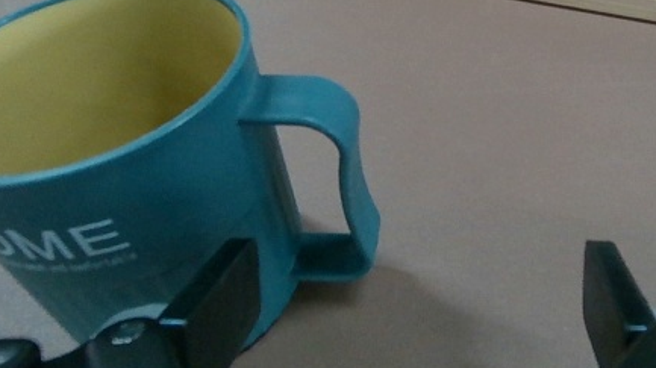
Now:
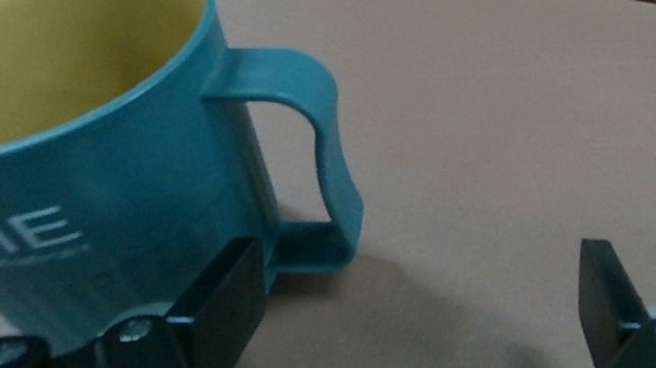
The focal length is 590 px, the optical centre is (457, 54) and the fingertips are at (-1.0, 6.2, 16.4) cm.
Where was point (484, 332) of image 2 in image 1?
[491, 340]
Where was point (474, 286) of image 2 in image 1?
[483, 297]
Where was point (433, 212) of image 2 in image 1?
[445, 226]
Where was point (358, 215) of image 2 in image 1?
[375, 228]
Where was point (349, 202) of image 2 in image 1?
[368, 216]
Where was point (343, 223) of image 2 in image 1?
[361, 235]
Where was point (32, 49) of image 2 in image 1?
[78, 70]
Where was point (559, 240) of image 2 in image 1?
[564, 254]
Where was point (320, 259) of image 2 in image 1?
[339, 269]
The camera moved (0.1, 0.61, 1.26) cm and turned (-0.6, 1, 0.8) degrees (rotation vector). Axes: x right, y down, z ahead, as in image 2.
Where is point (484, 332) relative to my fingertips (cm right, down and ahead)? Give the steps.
Match in image 1: (491, 340)
Lens distortion: small
Corrected for the turn = (491, 340) rotated by (0.6, -1, -0.8) degrees = (484, 332)
Shift in x = 484 - 484 = 0 px, too small to triangulate
Estimated depth: about 17.3 cm
Right of the camera = (x - centre x) * depth / focal length = (484 - 457) * 17.3 / 590 = 0.8 cm
Down from the camera = (y - centre y) * depth / focal length = (332 - 54) * 17.3 / 590 = 8.2 cm
From the fingertips = (right, down, depth) - fingertips = (0.8, 8.2, 17.3) - (-1.0, 6.2, 16.4) = (1.8, 2.0, 0.9) cm
Between the fingers? no
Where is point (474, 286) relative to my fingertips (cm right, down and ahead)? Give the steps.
Match in image 1: (483, 297)
Lens distortion: small
Corrected for the turn = (483, 297) rotated by (0.6, -1, -0.8) degrees = (476, 289)
Shift in y = 289 - 286 = 3 px, too small to triangulate
Estimated depth: about 18.5 cm
Right of the camera = (x - centre x) * depth / focal length = (474 - 457) * 18.5 / 590 = 0.5 cm
Down from the camera = (y - centre y) * depth / focal length = (286 - 54) * 18.5 / 590 = 7.3 cm
From the fingertips = (right, down, depth) - fingertips = (0.5, 7.3, 18.5) - (-1.0, 6.2, 16.4) = (1.5, 1.1, 2.1) cm
Between the fingers? no
